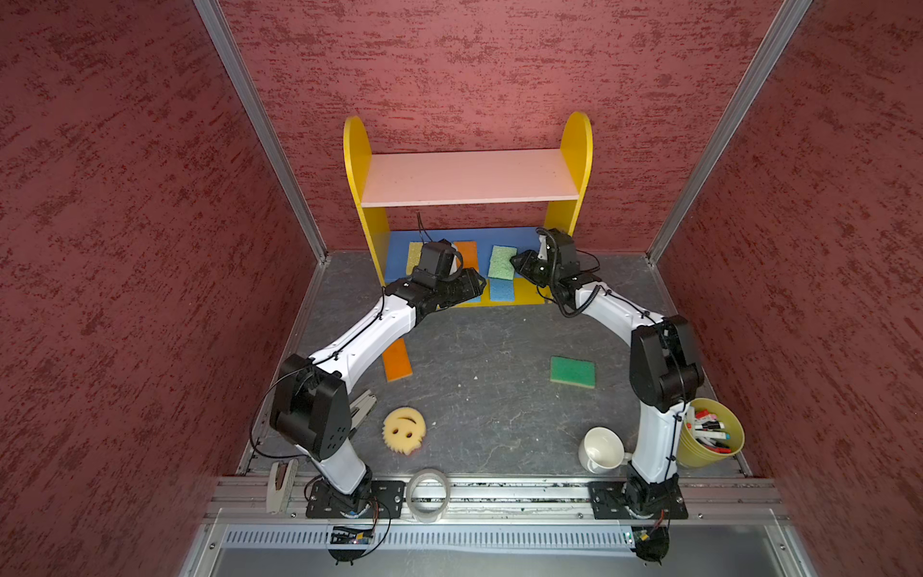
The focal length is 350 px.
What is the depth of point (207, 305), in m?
0.737
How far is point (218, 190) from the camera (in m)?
0.768
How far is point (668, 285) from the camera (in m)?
1.204
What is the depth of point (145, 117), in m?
0.600
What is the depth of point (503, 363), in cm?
97.0
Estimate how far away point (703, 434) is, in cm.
76.2
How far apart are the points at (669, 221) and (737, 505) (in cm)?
79.1
